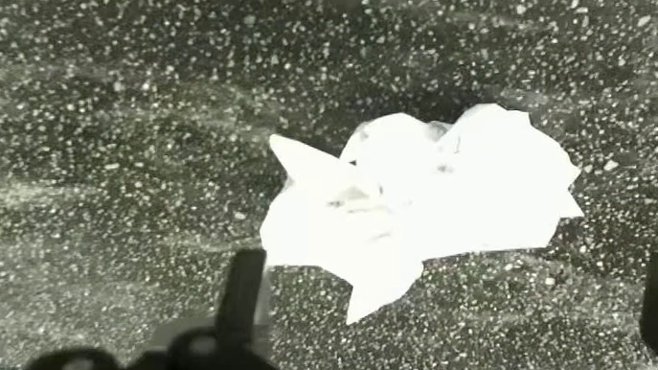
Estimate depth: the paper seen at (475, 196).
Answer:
271 millimetres.
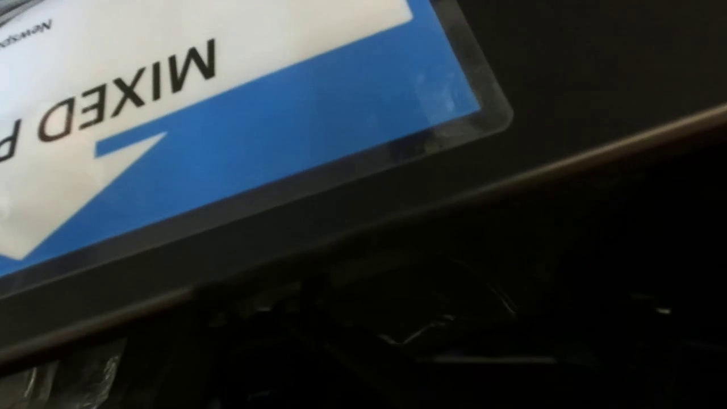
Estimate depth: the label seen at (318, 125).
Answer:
119 millimetres.
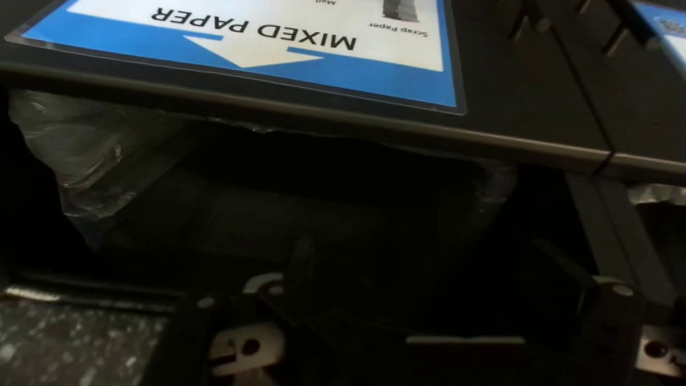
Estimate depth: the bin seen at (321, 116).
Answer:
242 millimetres.
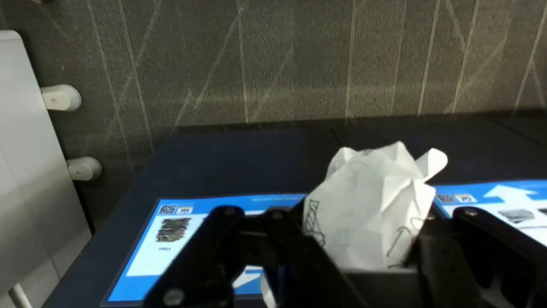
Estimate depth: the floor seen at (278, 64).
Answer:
886 millimetres.
